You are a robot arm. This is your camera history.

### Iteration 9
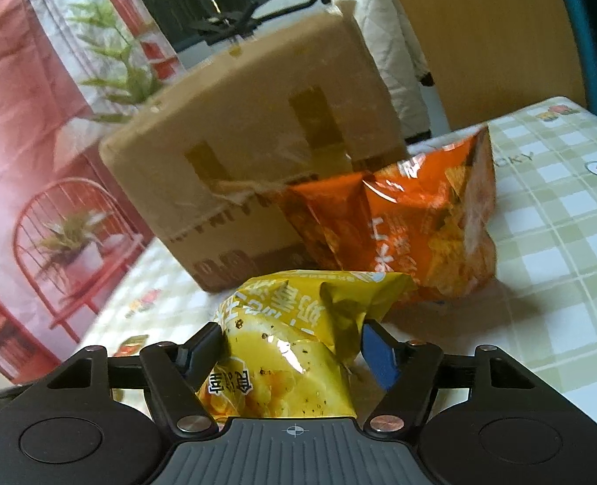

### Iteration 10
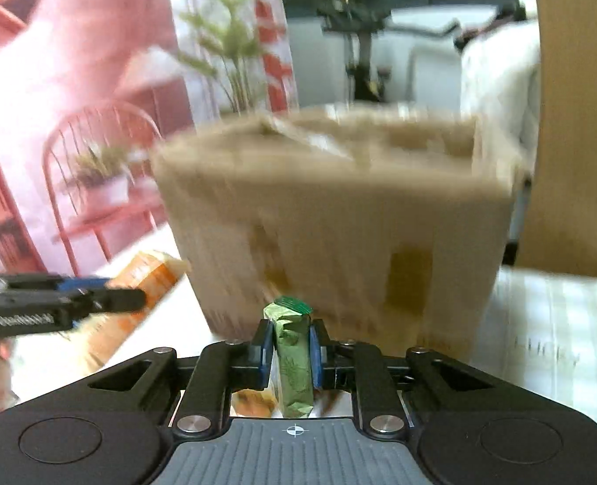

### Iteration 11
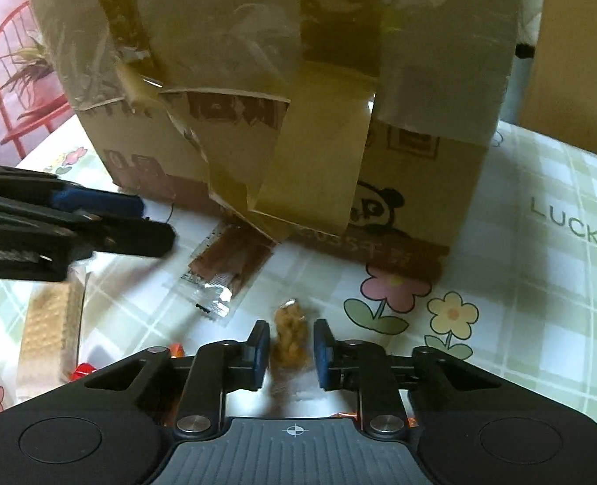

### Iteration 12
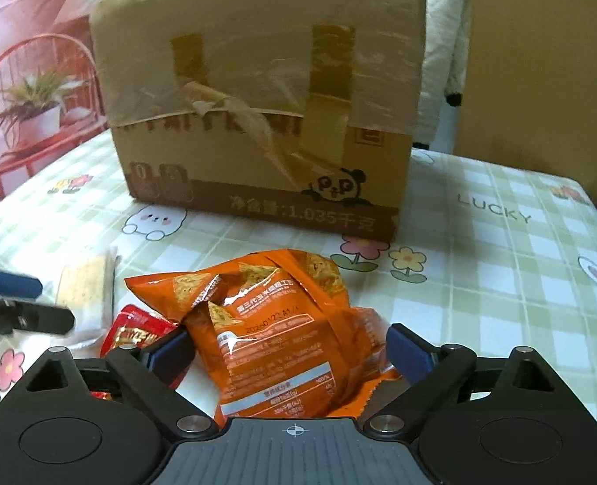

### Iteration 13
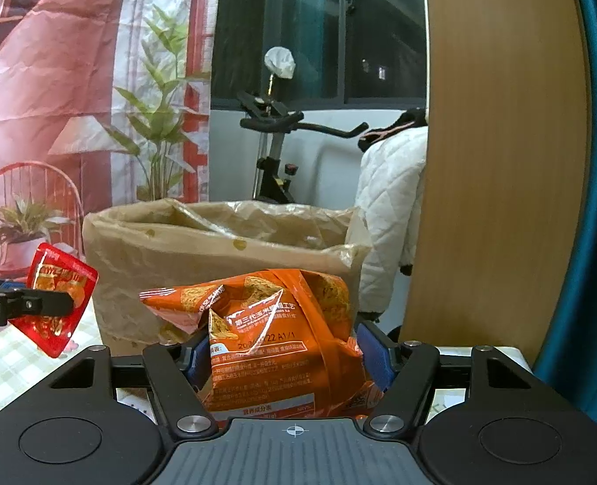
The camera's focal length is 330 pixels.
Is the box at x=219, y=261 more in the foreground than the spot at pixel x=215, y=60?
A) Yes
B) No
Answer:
A
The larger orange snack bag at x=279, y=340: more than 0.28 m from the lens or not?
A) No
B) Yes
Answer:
A
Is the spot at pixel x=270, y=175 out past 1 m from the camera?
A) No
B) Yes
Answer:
B
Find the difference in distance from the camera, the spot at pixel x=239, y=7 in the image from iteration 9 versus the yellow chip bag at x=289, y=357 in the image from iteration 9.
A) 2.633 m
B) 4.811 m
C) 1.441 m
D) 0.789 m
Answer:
C
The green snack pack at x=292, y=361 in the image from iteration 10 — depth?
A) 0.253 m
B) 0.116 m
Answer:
B
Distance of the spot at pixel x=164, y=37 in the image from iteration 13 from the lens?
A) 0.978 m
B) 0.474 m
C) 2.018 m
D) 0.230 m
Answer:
A
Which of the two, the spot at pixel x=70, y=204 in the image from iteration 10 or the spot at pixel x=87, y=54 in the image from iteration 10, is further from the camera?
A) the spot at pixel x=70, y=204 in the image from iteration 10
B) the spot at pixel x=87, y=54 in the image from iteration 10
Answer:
A
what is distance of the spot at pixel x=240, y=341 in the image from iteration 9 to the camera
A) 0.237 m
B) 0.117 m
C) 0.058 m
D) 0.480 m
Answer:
B
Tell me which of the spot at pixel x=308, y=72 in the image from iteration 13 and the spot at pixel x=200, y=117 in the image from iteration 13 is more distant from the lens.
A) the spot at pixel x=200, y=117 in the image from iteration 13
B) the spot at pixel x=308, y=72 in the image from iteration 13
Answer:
B
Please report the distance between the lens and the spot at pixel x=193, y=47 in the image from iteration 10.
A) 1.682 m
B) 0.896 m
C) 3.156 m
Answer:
B
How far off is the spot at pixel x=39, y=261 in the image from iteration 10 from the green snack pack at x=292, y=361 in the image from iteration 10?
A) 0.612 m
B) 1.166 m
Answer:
B
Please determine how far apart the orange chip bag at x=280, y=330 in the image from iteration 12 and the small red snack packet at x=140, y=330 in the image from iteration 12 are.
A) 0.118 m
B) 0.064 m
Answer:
A
